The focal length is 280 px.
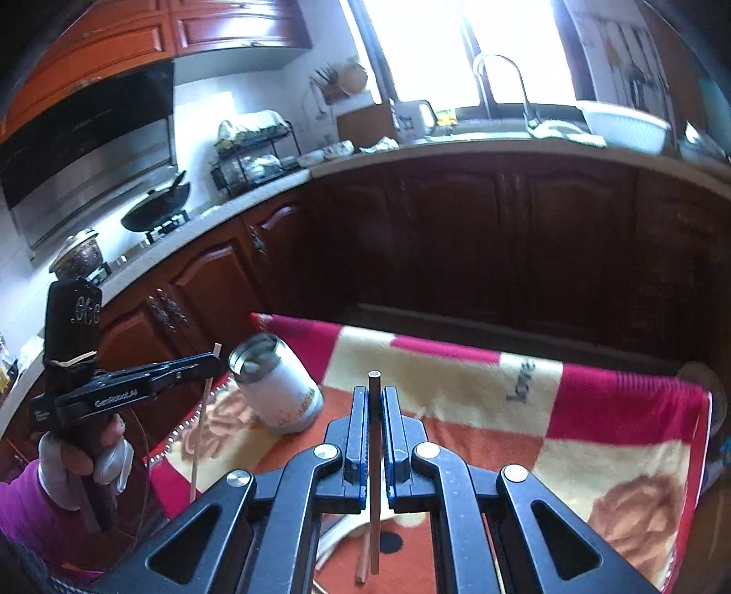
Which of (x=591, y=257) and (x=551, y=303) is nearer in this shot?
(x=591, y=257)

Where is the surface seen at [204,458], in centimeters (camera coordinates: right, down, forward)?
(-28.2, 23.0, 38.6)

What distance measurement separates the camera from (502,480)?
6.2cm

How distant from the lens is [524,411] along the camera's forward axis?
0.298 meters

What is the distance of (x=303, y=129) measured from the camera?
1525 millimetres

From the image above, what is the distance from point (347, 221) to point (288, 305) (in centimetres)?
44.7

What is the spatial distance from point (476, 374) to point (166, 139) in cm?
150.7

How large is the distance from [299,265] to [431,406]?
3.195ft

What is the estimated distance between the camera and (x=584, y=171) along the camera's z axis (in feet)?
1.764

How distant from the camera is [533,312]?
3.116 feet

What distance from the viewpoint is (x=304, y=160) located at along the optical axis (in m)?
1.316

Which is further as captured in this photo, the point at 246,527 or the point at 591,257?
the point at 591,257

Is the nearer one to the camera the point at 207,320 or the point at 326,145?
the point at 207,320

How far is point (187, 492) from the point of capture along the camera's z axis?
1.081 feet

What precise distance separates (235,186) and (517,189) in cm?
131.4

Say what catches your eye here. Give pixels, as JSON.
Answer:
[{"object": "dark chopstick", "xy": [375, 480]}]

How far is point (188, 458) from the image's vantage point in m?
0.390

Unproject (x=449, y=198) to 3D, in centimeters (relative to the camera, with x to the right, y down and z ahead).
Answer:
(27.7, -42.7, 86.5)
